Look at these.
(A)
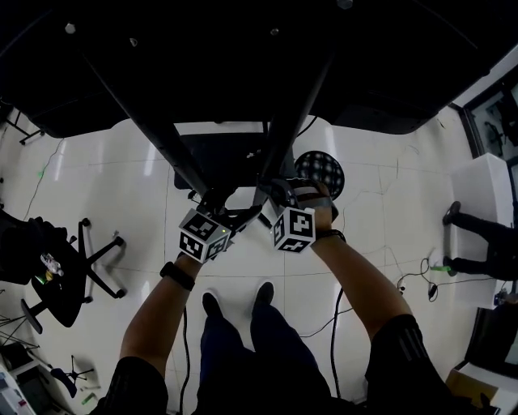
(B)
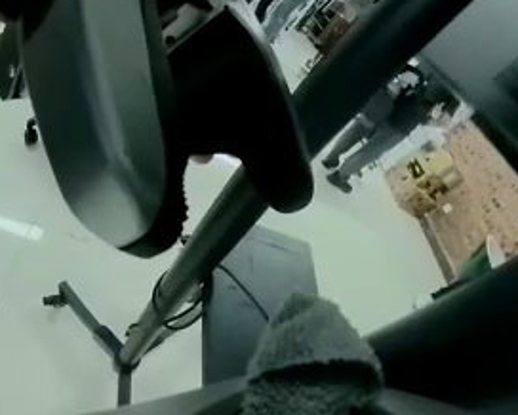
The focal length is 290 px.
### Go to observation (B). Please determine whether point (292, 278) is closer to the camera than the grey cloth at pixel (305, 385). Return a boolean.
False

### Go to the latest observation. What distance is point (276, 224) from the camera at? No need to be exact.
6 feet.

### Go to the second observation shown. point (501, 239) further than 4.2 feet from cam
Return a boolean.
True

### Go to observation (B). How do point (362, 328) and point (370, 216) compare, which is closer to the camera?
Point (362, 328).

